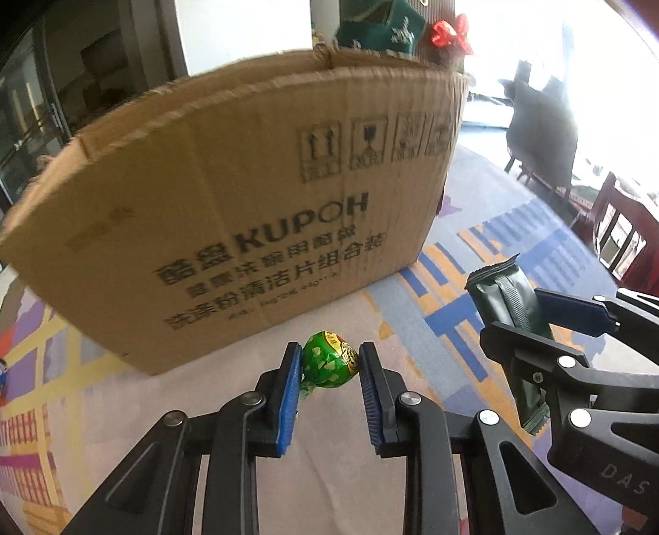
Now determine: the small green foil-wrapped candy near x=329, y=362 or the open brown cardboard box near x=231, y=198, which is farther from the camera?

The small green foil-wrapped candy.

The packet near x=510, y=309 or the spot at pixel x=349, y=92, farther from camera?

The packet near x=510, y=309.

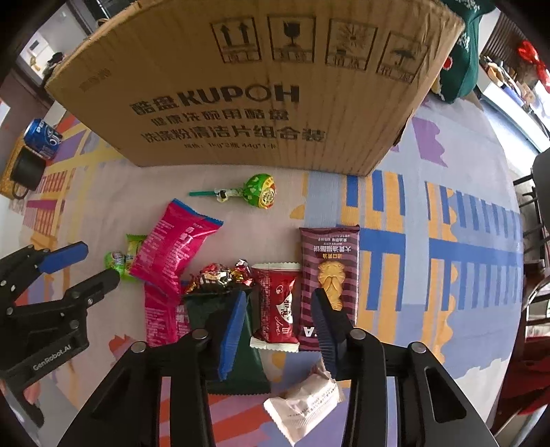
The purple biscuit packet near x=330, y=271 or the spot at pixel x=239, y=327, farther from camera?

The purple biscuit packet near x=330, y=271.

